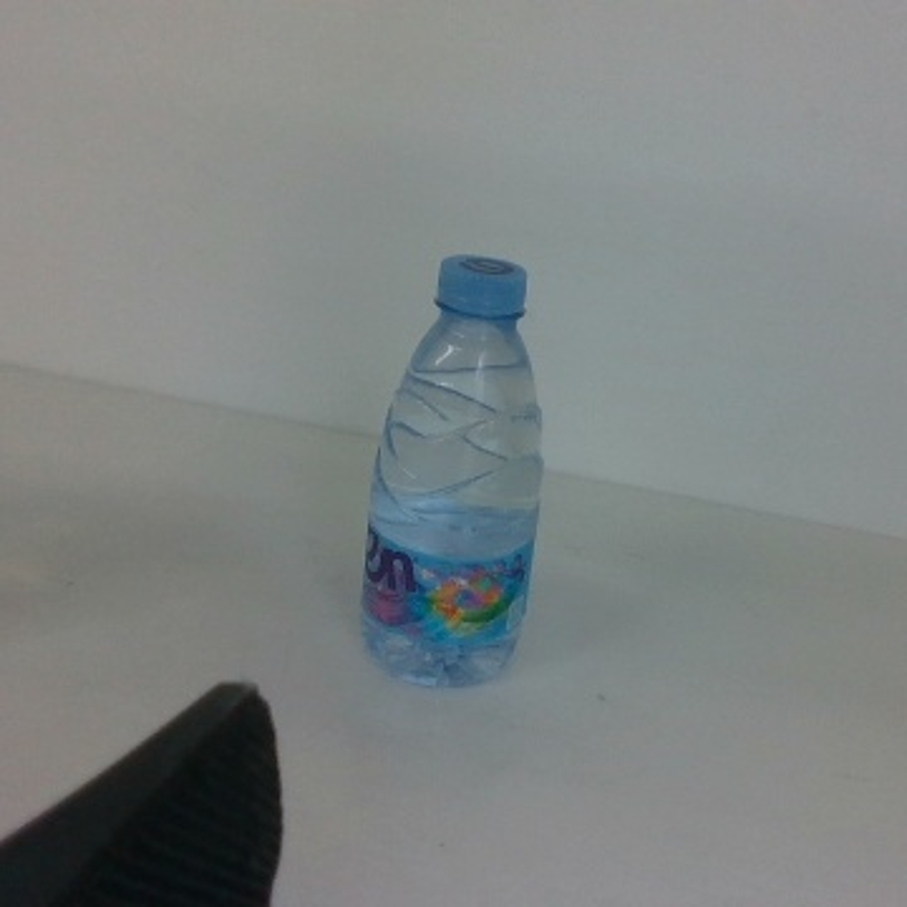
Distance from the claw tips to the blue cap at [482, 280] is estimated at 305 mm.
